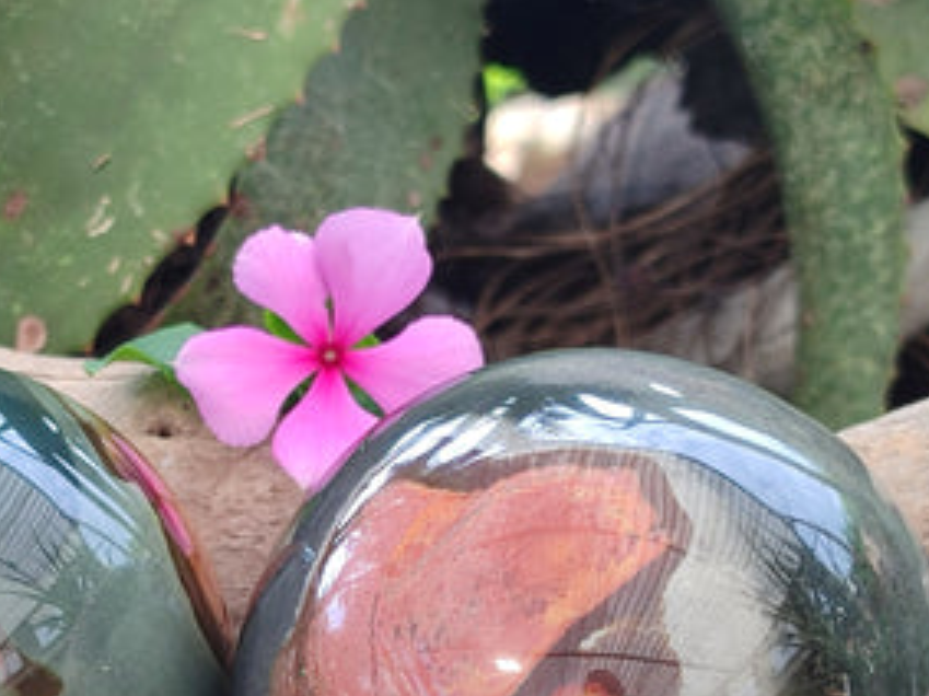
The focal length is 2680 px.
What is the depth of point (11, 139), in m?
0.400
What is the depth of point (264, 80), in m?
0.390
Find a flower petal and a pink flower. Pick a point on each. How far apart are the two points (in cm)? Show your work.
Flower petal: at (241, 379), depth ≈ 36.2 cm
Pink flower: at (326, 339), depth ≈ 36.1 cm
Offset in the image plane ≈ 1.3 cm
Depth offset = 36.2 − 36.1 = 0.1 cm
Total distance = √(offset in the image plane² + depth offset²) = √(1.3² + 0.1²) = 1.3 cm
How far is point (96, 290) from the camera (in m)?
0.403
